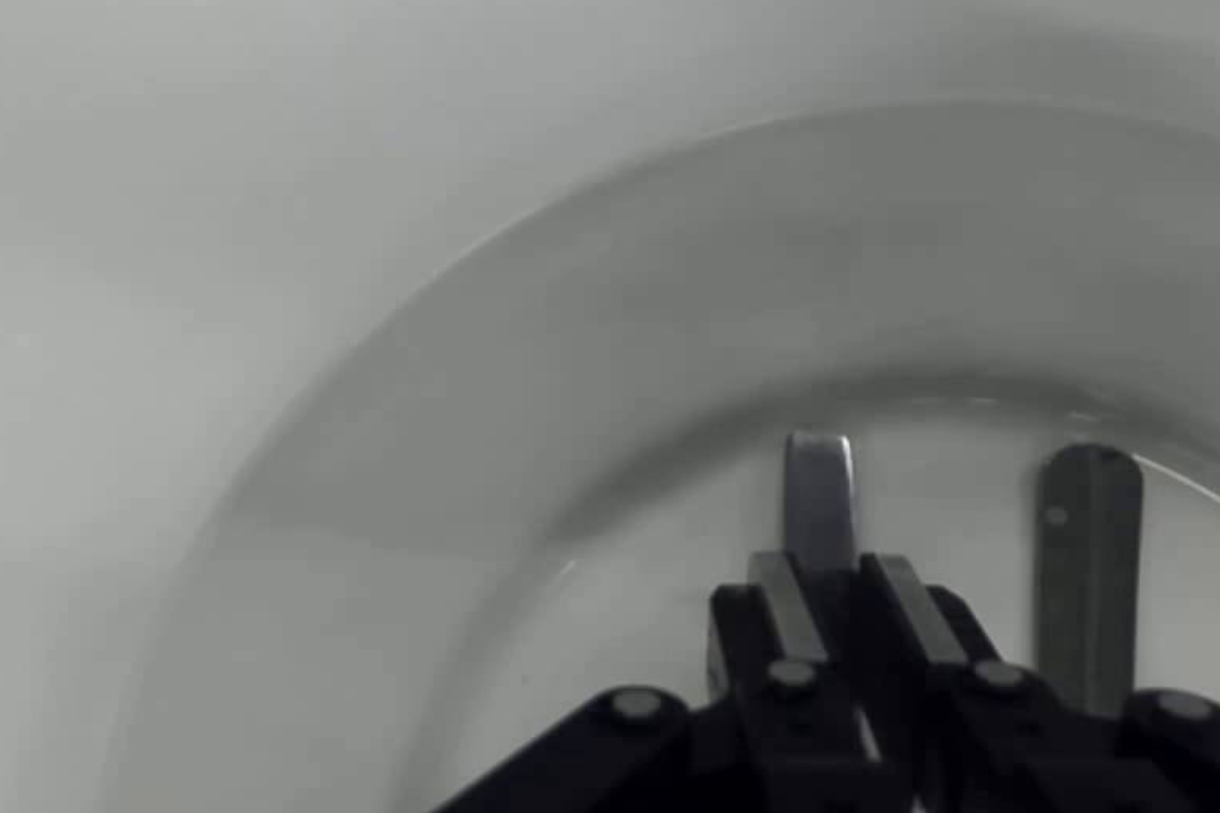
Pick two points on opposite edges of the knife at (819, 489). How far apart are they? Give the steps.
Actual size ≈ 2.2 cm
Opposite edges: (819, 435), (819, 574)
Size in pixels = 574 − 435 = 139 px
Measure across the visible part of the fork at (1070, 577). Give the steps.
Actual size ≈ 1.6 cm
Opposite edges: (1033, 576), (1138, 581)
Size in pixels = √((1138 − 1033)² + (581 − 576)²) = 105 px
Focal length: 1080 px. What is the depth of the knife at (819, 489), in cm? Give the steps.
Depth = focal length × actual size / size in pixels = 1080 × 2.2 / 139 = 17.1 cm
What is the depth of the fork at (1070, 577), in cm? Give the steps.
Depth = focal length × actual size / size in pixels = 1080 × 1.6 / 105 = 16.5 cm
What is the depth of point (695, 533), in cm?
17.6
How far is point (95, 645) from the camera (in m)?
0.186
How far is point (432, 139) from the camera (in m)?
0.194
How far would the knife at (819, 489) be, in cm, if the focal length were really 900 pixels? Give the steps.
Depth = focal length × actual size / size in pixels = 900 × 2.2 / 139 = 14.2 cm
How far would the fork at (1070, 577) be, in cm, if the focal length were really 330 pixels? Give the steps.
Depth = focal length × actual size / size in pixels = 330 × 1.6 / 105 = 5.0 cm
